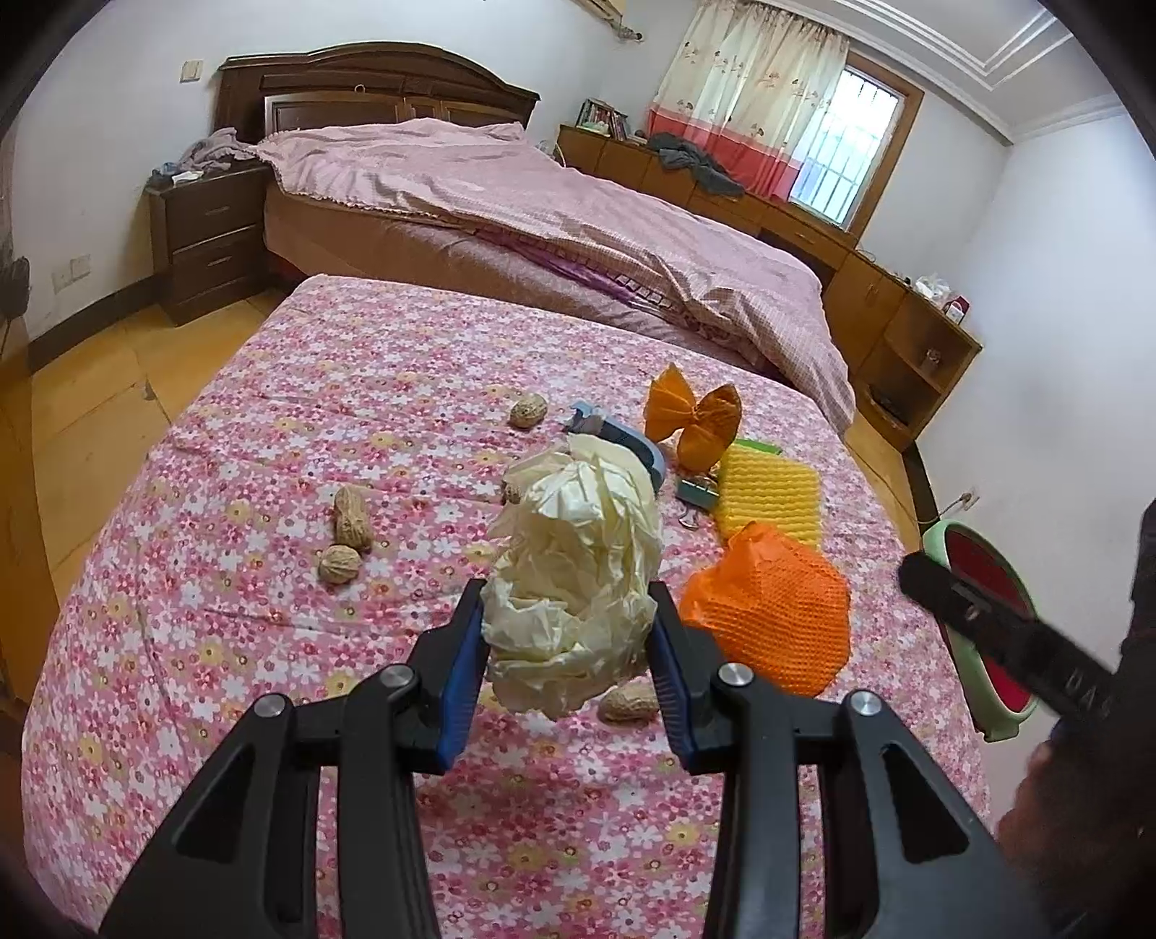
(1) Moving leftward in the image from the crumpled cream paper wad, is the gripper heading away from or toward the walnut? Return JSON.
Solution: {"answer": "toward"}
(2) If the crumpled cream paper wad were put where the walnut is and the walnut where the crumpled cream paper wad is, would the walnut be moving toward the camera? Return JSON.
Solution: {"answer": "yes"}
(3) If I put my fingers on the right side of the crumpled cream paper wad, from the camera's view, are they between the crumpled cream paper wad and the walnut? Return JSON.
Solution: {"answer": "no"}
